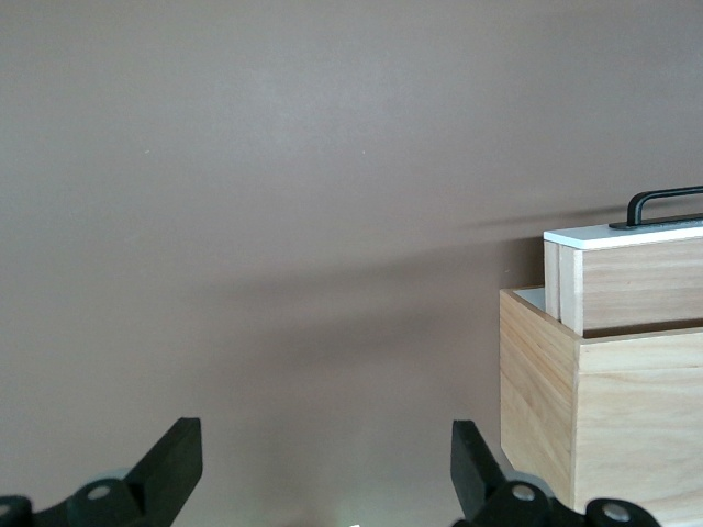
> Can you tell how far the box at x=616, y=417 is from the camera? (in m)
Around 0.420 m.
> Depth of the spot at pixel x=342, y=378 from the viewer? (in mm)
Around 620 mm.
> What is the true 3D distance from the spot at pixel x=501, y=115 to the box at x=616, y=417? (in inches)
Around 14.8 in.
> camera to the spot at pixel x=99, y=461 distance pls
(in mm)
Around 633 mm.
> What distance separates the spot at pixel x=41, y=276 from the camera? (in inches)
Around 22.2 in.
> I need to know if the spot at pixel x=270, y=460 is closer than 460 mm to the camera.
No.
